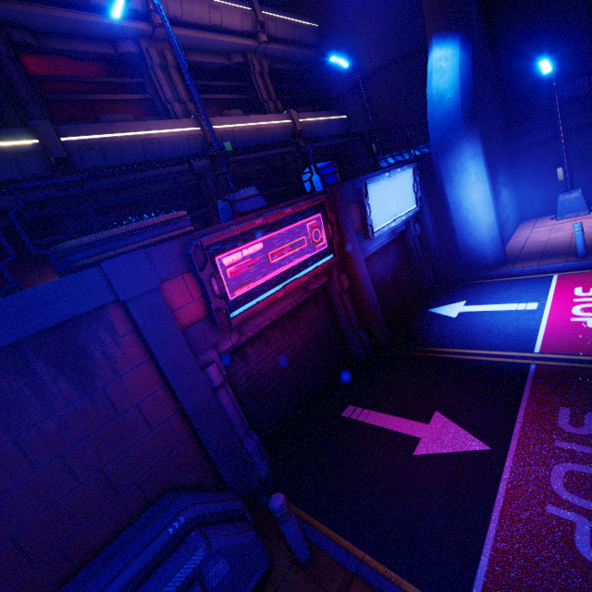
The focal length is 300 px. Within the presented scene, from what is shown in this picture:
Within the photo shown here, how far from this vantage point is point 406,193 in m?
9.89

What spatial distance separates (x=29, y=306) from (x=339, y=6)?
19.6 meters

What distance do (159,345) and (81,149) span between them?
24.4 feet

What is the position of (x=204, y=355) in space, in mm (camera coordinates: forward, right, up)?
(5363, -1651, -1081)

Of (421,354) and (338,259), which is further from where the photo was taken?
(421,354)

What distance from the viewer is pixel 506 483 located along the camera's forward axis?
419 centimetres

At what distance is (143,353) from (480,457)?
552cm

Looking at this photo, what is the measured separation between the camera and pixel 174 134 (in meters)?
10.2

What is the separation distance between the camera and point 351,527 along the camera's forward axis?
173 inches

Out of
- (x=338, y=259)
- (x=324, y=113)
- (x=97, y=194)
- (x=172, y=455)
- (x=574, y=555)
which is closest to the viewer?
(x=574, y=555)

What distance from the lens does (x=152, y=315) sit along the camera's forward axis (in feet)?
14.5

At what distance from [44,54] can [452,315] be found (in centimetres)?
1479

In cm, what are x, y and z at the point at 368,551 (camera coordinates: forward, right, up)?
(404, 99, -349)

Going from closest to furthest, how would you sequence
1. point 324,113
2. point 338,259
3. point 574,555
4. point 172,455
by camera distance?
point 574,555 < point 172,455 < point 338,259 < point 324,113

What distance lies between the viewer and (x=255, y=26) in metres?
13.2

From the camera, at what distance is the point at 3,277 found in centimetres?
804

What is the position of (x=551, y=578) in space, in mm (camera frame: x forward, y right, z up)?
(3162, 2732, -3019)

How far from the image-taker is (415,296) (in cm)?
1159

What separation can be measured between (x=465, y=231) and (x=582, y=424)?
314 inches

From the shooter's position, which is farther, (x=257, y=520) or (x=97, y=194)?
(x=97, y=194)

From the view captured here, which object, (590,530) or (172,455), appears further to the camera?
(172,455)

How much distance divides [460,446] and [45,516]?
6030 millimetres

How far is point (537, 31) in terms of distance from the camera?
40.2ft
